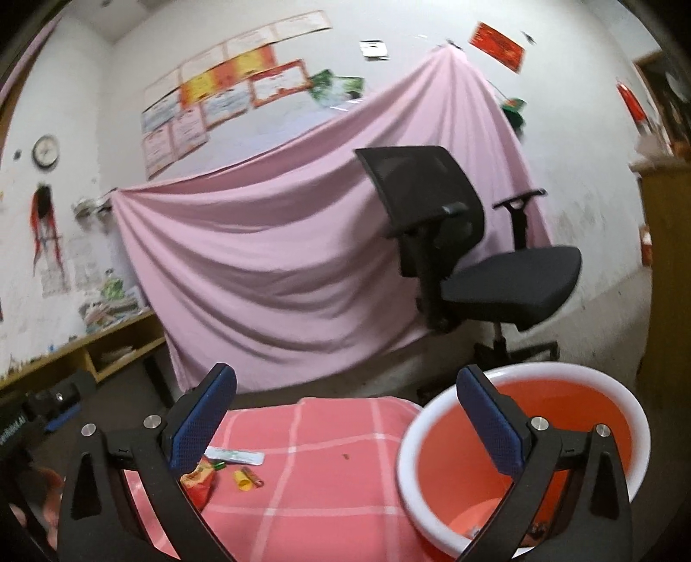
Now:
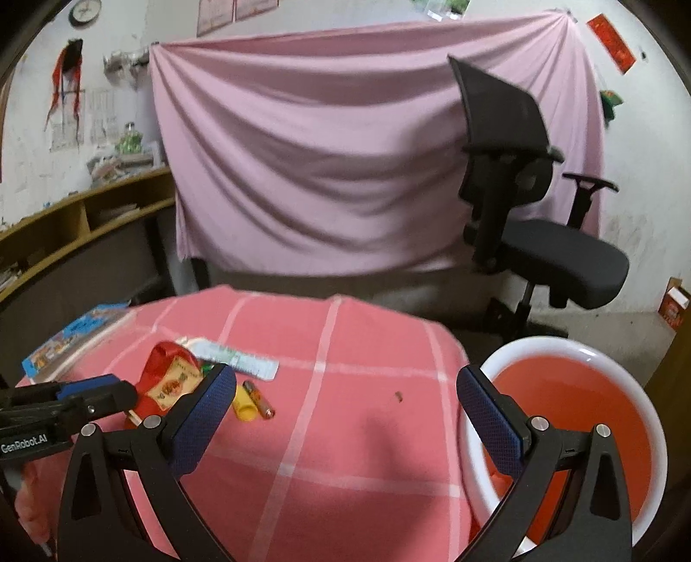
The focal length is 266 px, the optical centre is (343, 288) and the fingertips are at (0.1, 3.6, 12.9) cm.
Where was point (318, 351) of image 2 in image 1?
[290, 439]
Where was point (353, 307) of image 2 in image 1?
[314, 403]
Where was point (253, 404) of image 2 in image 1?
[248, 479]
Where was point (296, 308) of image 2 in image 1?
[272, 414]
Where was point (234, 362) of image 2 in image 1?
[234, 457]
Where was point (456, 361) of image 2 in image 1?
[402, 418]
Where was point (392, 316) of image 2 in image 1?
[343, 404]
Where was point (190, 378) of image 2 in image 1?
[205, 469]
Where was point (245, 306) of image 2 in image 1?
[237, 419]
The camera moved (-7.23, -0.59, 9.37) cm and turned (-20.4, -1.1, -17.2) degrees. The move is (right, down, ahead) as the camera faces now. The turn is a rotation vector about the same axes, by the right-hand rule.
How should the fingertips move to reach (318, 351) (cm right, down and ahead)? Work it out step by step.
In image 1: (290, 439)
Lens distortion: too large to triangulate
Estimated depth ≈ 23.3 cm
Right of the camera = (x - centre x) · depth / focal length = (318 - 343) · 23.3 / 266 = -2.2 cm
Down from the camera = (y - centre y) · depth / focal length = (351 - 288) · 23.3 / 266 = 5.5 cm
From the fingertips = (right, down, depth) - fingertips = (-2.2, 5.5, 23.3) - (0.1, 3.6, 12.9) = (-2.3, 1.9, 10.4) cm
Would closing now pinch that exact spot? no
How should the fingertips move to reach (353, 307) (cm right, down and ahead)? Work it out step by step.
In image 1: (314, 403)
Lens distortion: too large to triangulate
Estimated depth ≈ 28.1 cm
Right of the camera = (x - centre x) · depth / focal length = (353 - 343) · 28.1 / 266 = 1.1 cm
Down from the camera = (y - centre y) · depth / focal length = (307 - 288) · 28.1 / 266 = 2.0 cm
From the fingertips = (right, down, depth) - fingertips = (1.1, 2.0, 28.1) - (0.1, 3.6, 12.9) = (1.0, -1.6, 15.2) cm
Would closing now pinch that exact spot? no
